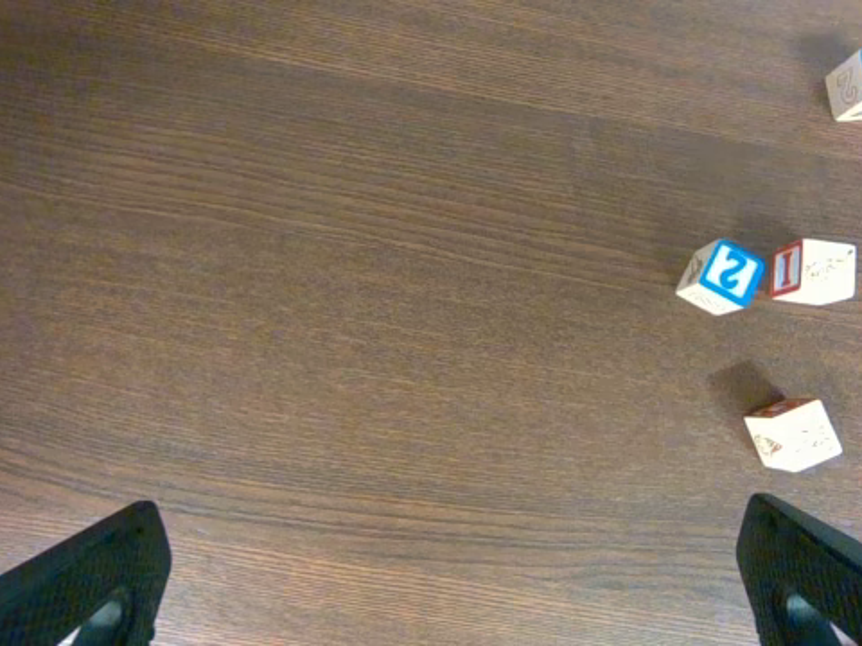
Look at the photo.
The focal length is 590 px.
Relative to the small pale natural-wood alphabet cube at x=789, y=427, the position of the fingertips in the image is lower.
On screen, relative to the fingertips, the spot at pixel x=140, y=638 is lower.
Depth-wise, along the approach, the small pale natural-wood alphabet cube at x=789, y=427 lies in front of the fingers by 182 millimetres.
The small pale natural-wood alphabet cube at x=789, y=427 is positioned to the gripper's right.
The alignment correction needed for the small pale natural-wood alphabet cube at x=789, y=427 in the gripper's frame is 177 millimetres right and 113 millimetres down.
